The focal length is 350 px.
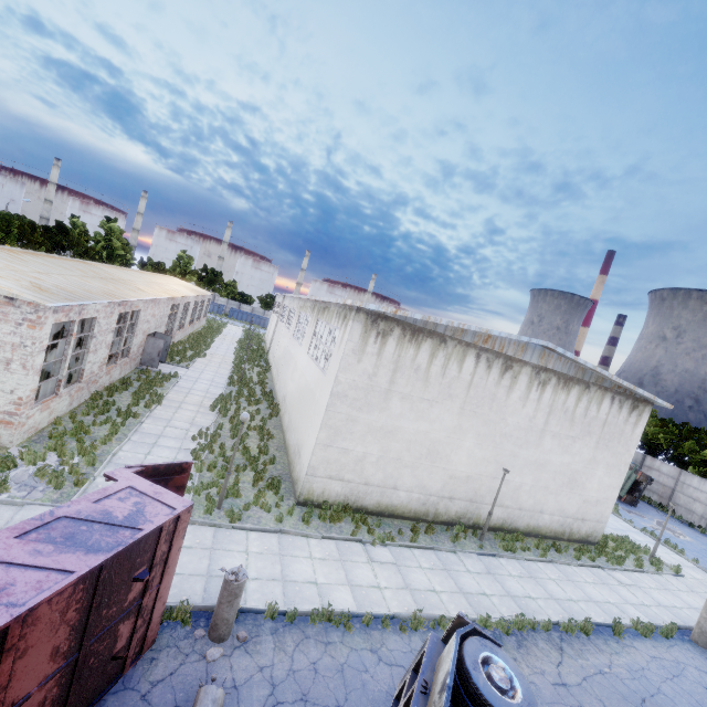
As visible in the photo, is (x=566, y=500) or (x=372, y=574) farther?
(x=566, y=500)

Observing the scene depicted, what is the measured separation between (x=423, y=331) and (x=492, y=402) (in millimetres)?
4615

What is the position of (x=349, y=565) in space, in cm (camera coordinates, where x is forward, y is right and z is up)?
(1127, -12, -674)

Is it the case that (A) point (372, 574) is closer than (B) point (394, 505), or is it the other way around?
(A) point (372, 574)

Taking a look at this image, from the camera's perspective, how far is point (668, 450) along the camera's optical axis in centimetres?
3516

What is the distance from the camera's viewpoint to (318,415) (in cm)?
1395

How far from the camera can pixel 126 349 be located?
2184cm

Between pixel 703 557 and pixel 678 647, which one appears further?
pixel 703 557

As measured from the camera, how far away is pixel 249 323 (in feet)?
254

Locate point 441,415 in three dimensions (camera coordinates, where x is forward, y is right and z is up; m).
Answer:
(14.70, 3.65, -2.59)

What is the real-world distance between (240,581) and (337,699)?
3034 mm

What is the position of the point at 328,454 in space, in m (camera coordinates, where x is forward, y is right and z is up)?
(13.65, -0.96, -3.90)

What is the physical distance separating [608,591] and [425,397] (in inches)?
429

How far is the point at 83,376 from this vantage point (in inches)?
629

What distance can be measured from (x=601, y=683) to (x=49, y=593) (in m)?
13.3

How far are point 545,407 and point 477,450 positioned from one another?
378cm

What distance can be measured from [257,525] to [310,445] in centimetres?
332

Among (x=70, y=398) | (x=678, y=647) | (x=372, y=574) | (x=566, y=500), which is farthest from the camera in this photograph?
(x=566, y=500)

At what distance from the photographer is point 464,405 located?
48.9ft

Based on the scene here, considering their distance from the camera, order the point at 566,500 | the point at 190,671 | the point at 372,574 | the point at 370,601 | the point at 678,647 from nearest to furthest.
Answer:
the point at 190,671 < the point at 370,601 < the point at 372,574 < the point at 678,647 < the point at 566,500

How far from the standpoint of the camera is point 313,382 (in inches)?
647

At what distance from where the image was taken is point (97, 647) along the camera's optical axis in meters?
5.55

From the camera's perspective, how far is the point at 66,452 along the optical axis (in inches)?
485
